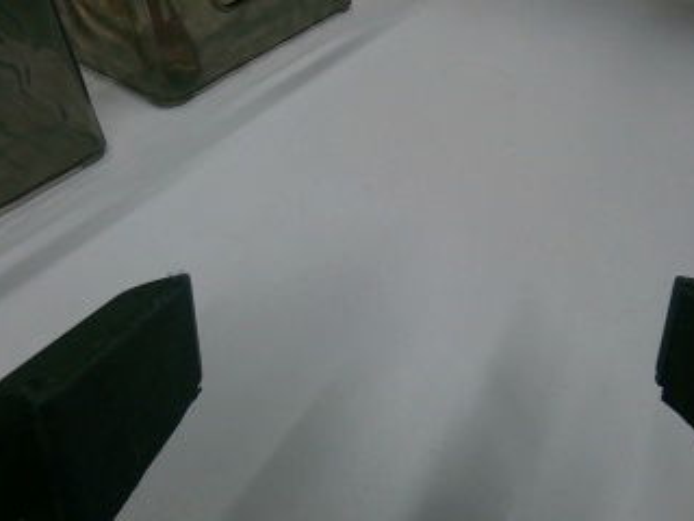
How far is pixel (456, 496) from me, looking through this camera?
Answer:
123 mm.
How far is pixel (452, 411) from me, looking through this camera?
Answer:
138 mm.
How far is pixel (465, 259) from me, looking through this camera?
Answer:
175 mm.
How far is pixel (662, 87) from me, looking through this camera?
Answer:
267 mm.
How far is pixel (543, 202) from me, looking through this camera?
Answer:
198 mm.
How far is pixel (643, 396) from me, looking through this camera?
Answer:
143 mm.
